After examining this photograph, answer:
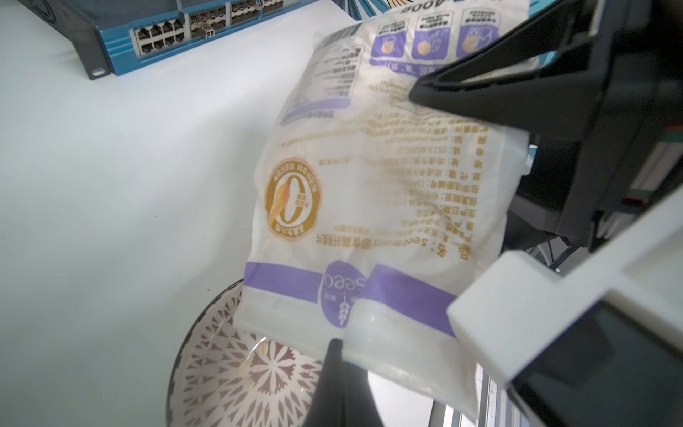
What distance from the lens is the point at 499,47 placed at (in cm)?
10.9

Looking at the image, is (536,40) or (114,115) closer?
(536,40)

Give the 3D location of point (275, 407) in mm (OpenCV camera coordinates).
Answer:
(-46, 129, 168)

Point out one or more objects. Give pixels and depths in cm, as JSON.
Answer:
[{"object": "breakfast bowl", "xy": [206, 355], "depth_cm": 14.3}]

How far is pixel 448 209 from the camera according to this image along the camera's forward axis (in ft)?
0.315

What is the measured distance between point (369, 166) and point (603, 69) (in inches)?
3.11

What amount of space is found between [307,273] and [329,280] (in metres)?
0.013

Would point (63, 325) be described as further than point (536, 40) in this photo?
Yes

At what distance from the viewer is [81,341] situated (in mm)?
156

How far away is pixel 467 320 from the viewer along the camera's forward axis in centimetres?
6.6

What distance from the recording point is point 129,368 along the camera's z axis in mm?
159

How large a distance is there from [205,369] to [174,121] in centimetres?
22.7

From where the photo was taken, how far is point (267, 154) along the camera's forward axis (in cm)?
14.6

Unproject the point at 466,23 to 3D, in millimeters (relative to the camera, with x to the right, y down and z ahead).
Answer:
(66, -93, 125)

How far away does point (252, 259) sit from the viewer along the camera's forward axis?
0.132 m

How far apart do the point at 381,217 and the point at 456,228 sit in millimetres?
30

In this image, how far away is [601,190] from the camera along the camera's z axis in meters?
0.084

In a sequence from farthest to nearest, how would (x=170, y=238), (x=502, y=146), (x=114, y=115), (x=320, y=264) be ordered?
1. (x=114, y=115)
2. (x=170, y=238)
3. (x=320, y=264)
4. (x=502, y=146)
